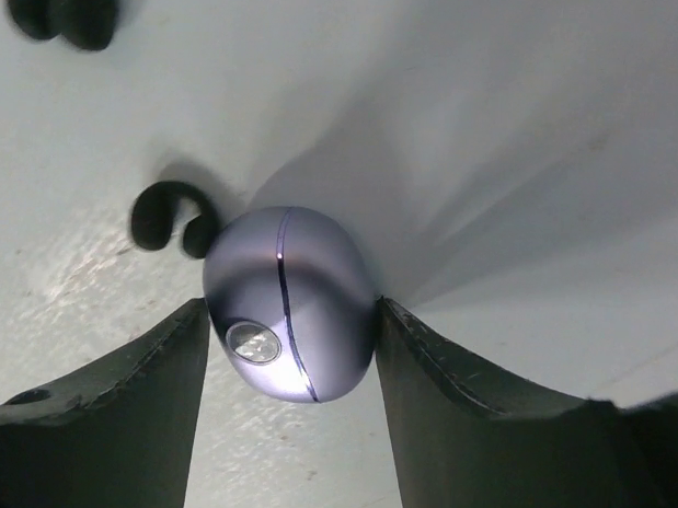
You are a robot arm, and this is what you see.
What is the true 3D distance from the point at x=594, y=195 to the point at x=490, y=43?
Approx. 4.8 cm
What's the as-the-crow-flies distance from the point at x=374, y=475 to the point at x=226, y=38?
Approx. 17.5 cm
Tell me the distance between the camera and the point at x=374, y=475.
Approx. 20.0 cm
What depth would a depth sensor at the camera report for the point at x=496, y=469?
Approx. 6.4 cm
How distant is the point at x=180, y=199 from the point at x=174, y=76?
Approx. 3.5 cm
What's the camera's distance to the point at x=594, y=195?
Approx. 12.6 cm
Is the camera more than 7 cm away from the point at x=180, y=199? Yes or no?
Yes
